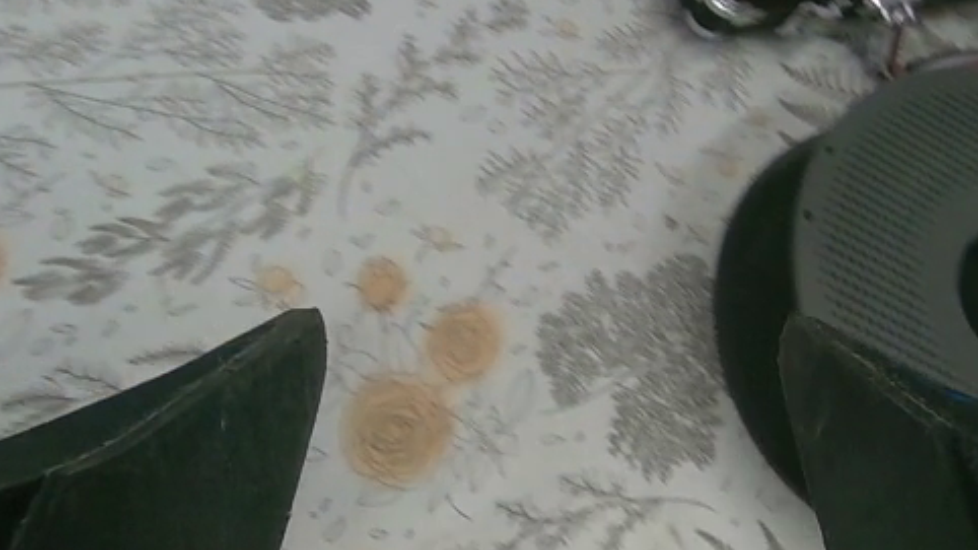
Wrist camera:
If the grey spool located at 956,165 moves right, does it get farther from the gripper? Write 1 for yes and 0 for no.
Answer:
1
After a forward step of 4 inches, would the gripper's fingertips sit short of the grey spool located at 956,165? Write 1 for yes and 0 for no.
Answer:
1
